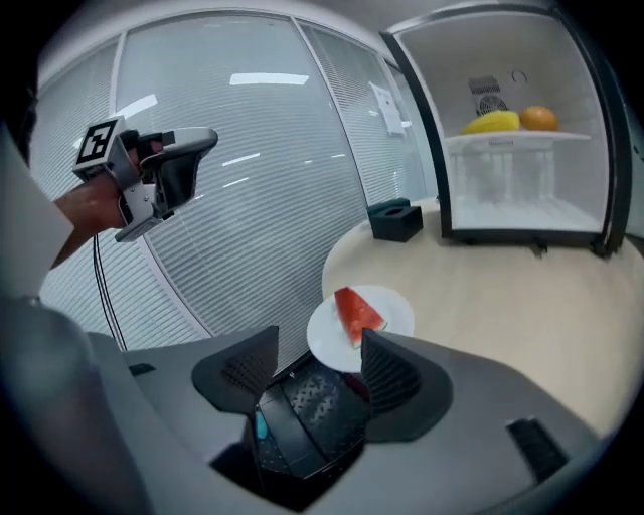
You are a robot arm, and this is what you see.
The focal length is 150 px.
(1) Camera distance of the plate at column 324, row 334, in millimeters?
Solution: The camera is 207 millimeters from the plate at column 324, row 334.
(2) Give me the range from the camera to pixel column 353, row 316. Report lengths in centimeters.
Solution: Roughly 18.2 centimeters from the viewpoint.
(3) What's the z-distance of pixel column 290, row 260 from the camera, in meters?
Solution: 0.704 meters, roughly.
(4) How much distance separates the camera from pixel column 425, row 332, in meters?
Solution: Estimated at 0.161 meters.
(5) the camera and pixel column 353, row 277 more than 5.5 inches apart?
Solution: yes
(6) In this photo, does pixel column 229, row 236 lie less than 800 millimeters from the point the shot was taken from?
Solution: yes
